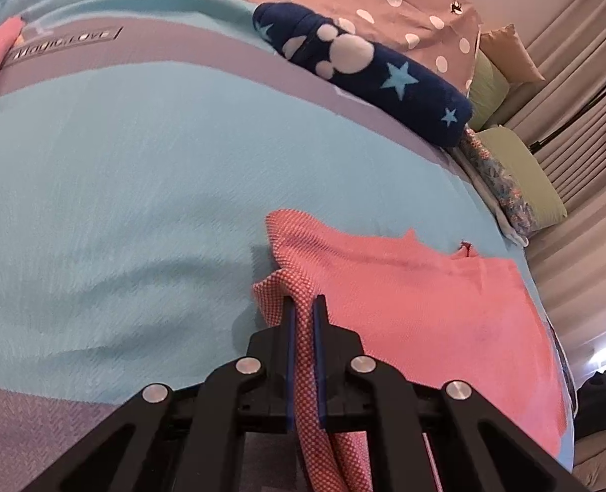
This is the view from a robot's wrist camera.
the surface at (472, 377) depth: 18.6cm
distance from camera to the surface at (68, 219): 11.8cm
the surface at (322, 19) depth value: 35.3cm
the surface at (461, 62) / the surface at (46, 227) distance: 135.4cm
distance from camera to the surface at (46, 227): 11.1cm
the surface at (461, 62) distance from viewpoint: 96.4cm
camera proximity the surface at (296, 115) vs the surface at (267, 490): The surface at (267, 490)
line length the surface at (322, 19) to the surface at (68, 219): 41.5cm
